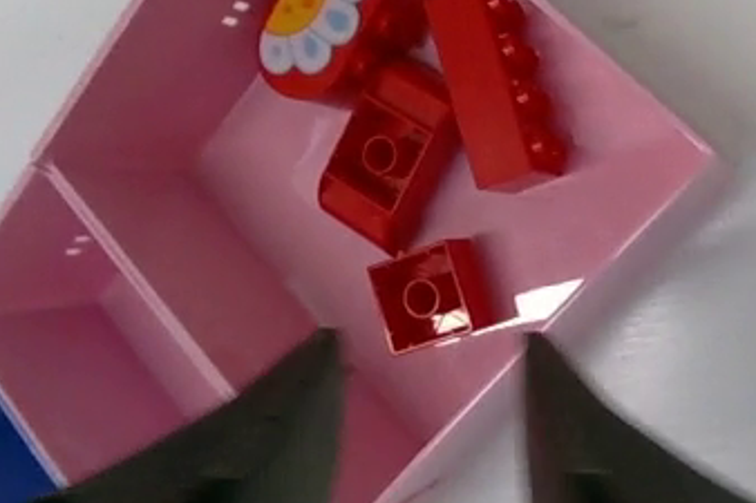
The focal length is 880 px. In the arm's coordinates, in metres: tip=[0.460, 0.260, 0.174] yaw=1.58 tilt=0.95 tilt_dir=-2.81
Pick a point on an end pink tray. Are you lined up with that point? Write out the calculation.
End pink tray: at (155, 112)
Going straight down, the gripper lands at: (601, 311)
Offset right in the image ≈ -0.161 m
Offset up in the image ≈ 0.066 m
Image right, in the arm's axes = (cos(yaw), sin(yaw)) = (cos(1.58), sin(1.58)) = (-0.009, 1.000)
Image up, in the arm's axes = (-sin(yaw), cos(yaw)) = (-1.000, -0.009)
Move = offset right * image right + offset up * image up = -0.161 * (-0.009, 1.000) + 0.066 * (-1.000, -0.009) = (-0.065, -0.162) m
New position = tip + move = (0.460, 0.260) + (-0.065, -0.162) = (0.395, 0.098) m
Distance to move = sqrt((-0.065)^2 + (-0.162)^2) = 0.175 m
Lined up (within 0.02 m)? 0.175 >= 0.02, so no
